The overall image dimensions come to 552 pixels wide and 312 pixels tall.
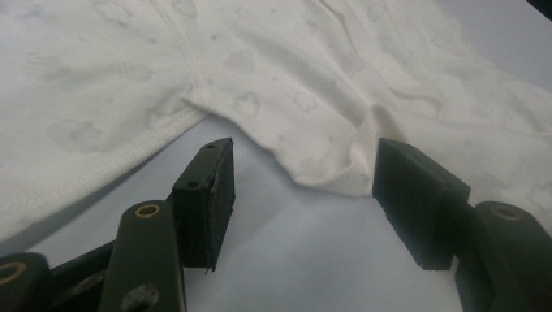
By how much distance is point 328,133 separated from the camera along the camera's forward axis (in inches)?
5.94

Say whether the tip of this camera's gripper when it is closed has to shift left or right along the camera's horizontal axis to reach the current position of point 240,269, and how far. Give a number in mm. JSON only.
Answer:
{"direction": "left", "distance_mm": 24}

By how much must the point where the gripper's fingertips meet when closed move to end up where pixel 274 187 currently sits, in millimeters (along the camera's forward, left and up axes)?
(19, 11, -13)

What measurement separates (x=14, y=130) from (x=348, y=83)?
0.527ft

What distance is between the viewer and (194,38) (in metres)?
0.15

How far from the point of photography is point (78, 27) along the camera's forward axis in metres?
0.13

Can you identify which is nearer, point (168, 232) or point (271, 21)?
point (168, 232)

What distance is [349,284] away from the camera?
12.3 centimetres

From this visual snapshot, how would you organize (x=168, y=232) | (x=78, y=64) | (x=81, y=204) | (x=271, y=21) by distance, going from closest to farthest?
(x=168, y=232)
(x=81, y=204)
(x=78, y=64)
(x=271, y=21)

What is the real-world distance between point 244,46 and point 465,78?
164 mm

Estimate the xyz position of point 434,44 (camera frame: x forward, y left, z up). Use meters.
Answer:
(0.225, -0.127, 0.089)

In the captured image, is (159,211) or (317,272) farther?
(317,272)

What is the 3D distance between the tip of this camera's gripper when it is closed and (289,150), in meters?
0.03

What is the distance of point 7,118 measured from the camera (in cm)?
10.8

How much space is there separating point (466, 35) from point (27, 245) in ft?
1.09

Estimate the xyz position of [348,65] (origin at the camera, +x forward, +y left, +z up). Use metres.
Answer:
(0.178, -0.045, 0.057)

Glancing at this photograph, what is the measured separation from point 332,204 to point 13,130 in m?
0.13

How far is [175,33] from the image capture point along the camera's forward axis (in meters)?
0.15

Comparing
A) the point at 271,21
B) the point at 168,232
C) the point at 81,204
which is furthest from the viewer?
the point at 271,21

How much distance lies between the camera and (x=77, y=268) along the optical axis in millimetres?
61

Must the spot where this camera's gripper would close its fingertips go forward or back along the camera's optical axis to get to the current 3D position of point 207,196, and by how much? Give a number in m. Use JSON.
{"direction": "back", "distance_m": 0.040}

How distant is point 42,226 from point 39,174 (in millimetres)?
18

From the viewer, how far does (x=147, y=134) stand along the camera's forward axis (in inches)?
4.76

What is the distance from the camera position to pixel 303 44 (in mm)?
175

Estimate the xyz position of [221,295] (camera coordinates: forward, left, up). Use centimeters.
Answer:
(10.6, 2.0, -5.3)

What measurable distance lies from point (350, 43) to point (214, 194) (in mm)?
152

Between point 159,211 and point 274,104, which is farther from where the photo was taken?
point 274,104
